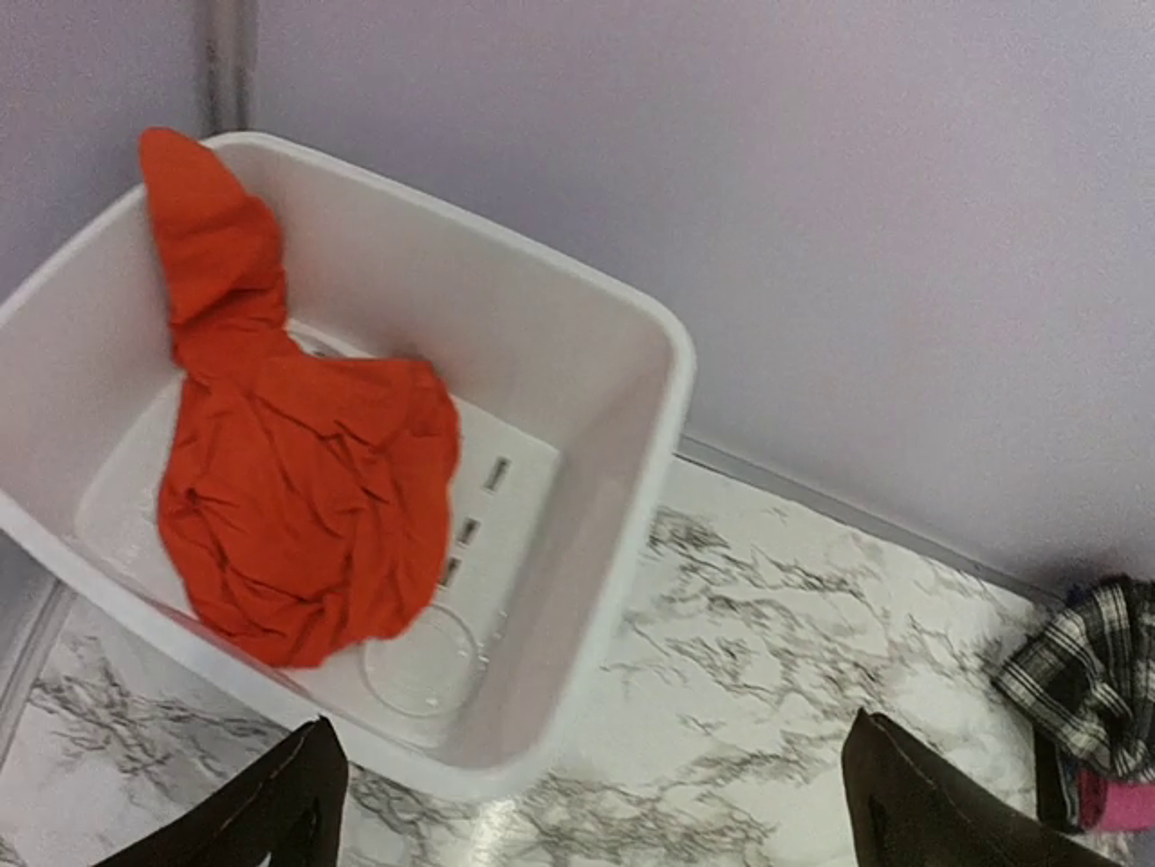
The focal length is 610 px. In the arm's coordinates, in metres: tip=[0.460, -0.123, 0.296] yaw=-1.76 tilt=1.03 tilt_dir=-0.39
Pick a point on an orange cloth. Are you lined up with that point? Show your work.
Orange cloth: at (311, 470)
Spot straight below the gripper: (484, 776)
Gap right in the picture ≈ -0.100 m
Gap up in the picture ≈ 0.166 m
Picture right, in the arm's axes = (cos(yaw), sin(yaw)) = (cos(-1.76), sin(-1.76)) = (-0.188, -0.982)
Picture up, in the arm's axes = (-sin(yaw), cos(yaw)) = (0.982, -0.188)
Move = gap right * picture right + gap up * picture up = -0.100 * (-0.188, -0.982) + 0.166 * (0.982, -0.188) = (0.182, 0.067) m
New position = tip + move = (0.460, -0.123) + (0.182, 0.067) = (0.642, -0.056) m
Distance to move = sqrt(0.182^2 + 0.067^2) = 0.194 m
Lined up (within 0.02 m)? 0.194 >= 0.02, so no
